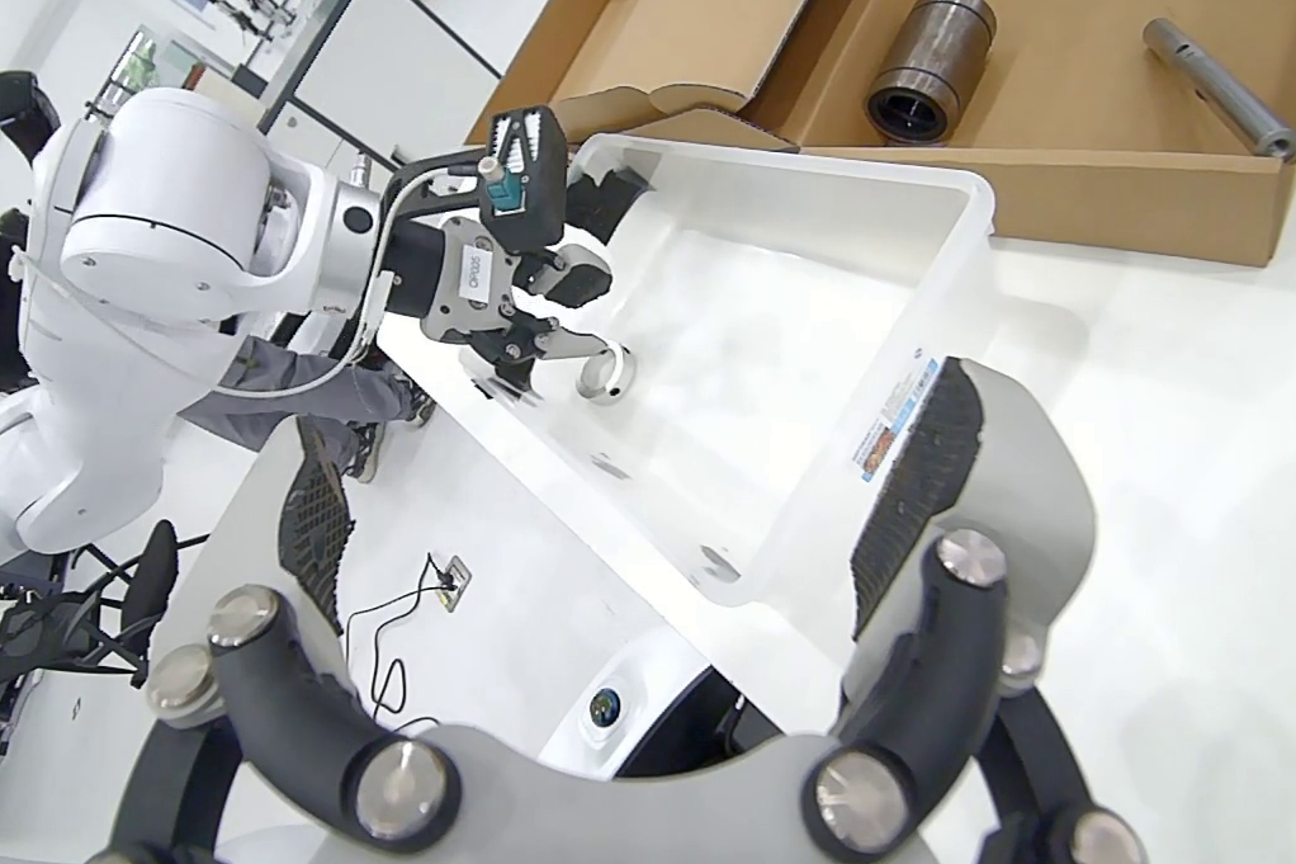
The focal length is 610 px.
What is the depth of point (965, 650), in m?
0.067
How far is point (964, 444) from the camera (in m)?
0.085
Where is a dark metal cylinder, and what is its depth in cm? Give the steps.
Pixel: (930, 74)
Edges: (891, 45), (976, 89)
Span in the image = √((976 − 891)² + (89 − 45)²) = 96 px
Actual span ≈ 5.6 cm
Distance = focal length × actual span ÷ span in the image = 610 × 5.6 ÷ 96 = 35.6 cm
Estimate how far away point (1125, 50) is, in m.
0.310
